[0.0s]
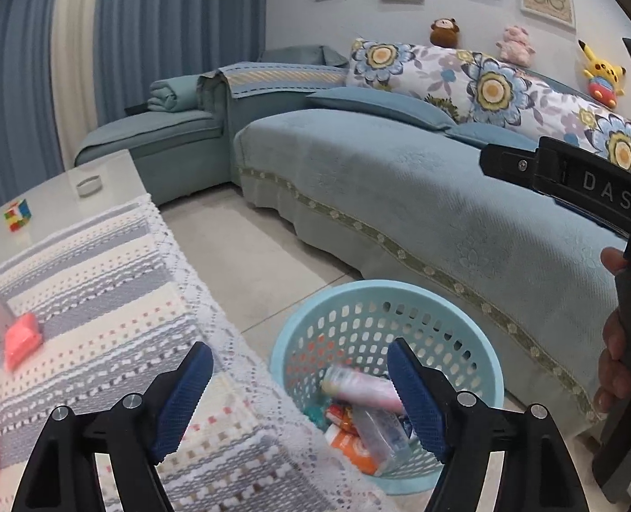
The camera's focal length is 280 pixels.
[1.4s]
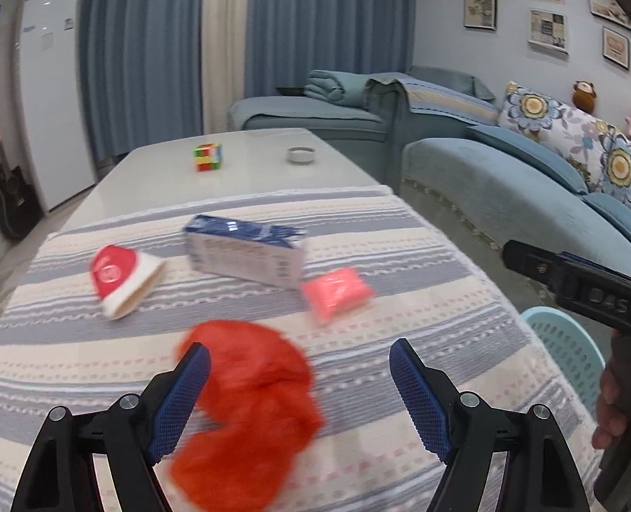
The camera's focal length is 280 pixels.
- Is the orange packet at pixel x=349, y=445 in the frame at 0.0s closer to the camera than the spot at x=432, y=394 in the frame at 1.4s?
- No.
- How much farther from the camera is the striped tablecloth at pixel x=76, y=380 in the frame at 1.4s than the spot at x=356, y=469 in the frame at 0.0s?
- 0.04m.
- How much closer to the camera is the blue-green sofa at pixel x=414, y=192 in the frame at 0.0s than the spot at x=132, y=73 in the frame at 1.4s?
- 0.80m.
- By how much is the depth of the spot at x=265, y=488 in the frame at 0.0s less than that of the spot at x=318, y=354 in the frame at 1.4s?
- 0.11m.
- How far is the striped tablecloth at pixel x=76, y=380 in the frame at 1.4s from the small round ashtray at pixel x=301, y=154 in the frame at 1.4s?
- Approximately 0.64m.
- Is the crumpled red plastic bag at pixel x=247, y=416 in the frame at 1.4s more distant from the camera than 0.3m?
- No.
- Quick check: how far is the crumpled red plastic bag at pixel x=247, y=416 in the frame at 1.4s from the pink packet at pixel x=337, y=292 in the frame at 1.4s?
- Approximately 0.15m.
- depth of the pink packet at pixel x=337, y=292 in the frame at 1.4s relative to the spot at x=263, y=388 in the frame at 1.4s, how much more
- Approximately 0.11m.
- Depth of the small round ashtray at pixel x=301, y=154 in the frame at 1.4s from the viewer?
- Approximately 0.65m.
